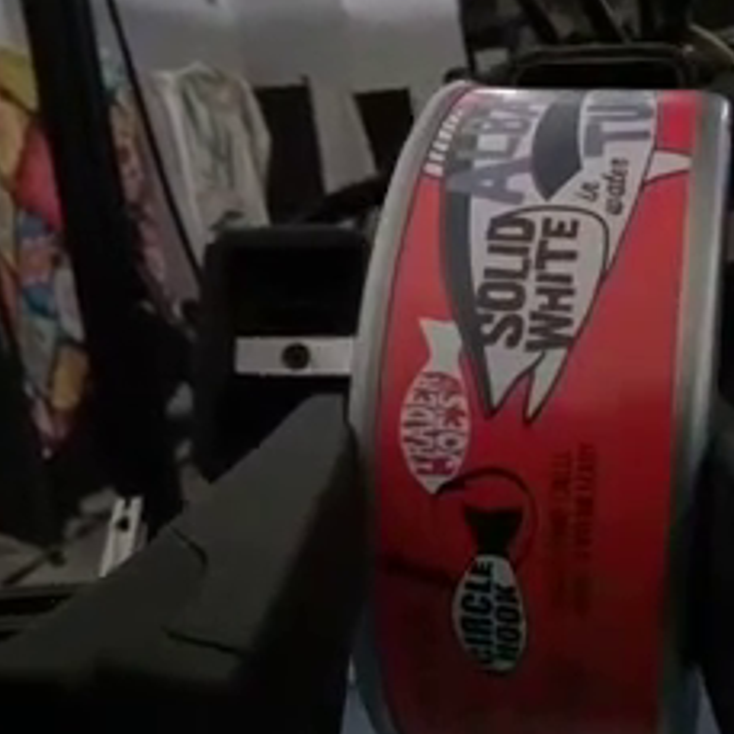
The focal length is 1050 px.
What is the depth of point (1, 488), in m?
3.493
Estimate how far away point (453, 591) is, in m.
0.094
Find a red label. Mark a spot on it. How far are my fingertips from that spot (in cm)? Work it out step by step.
Where the fingertips would meet: pixel (522, 438), depth ≈ 10.9 cm
Red label: pixel (546, 418), depth ≈ 9.2 cm
Forward = object depth - fingertip depth = 9.2 - 10.9 = -1.7 cm
Right of the fingertips ≈ 0.0 cm
Down from the fingertips ≈ -0.5 cm
Straight-line distance = sqrt(forward^2 + right^2 + down^2) = sqrt((-1.7)^2 + 0.0^2 + (-0.5)^2) = 1.8 cm
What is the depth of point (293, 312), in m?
0.254
